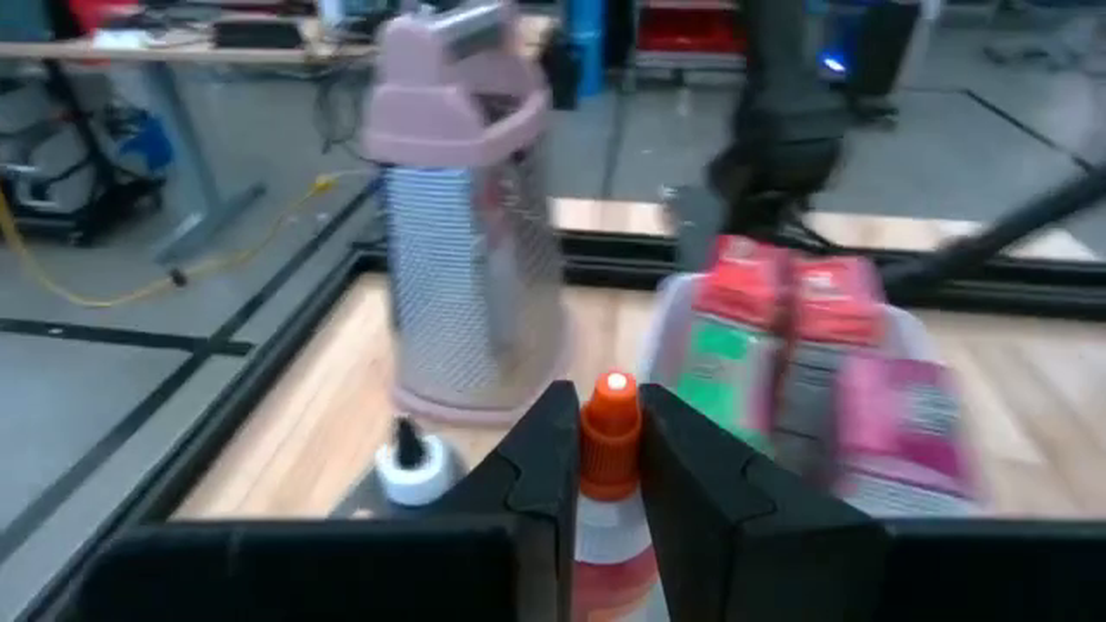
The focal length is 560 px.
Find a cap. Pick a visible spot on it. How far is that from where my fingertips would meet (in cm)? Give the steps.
Where the fingertips would meet: pixel (609, 413), depth ≈ 11.0 cm
Cap: pixel (612, 412), depth ≈ 9.2 cm
Ahead = object depth − fingertip depth = 9.2 − 11.0 = -1.8 cm
Right of the fingertips ≈ -0.1 cm
Down from the fingertips ≈ -0.3 cm
Total distance = √(ahead² + right² + down²) = √((-1.8)² + (-0.1)² + (-0.3)²) = 1.8 cm
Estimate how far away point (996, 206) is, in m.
2.601
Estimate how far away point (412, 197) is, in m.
0.313
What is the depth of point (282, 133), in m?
3.489
